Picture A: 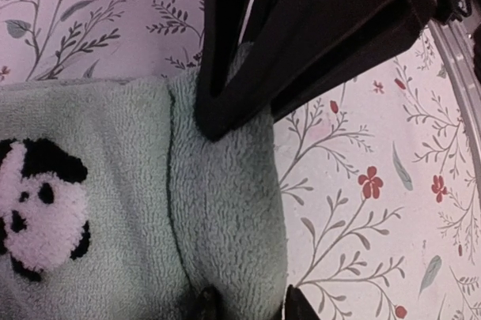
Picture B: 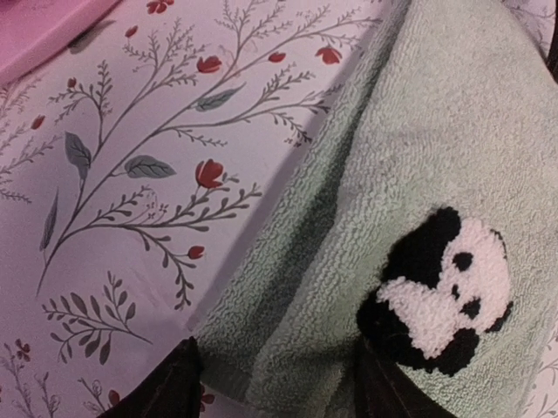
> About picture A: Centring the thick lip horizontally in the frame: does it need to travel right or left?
left
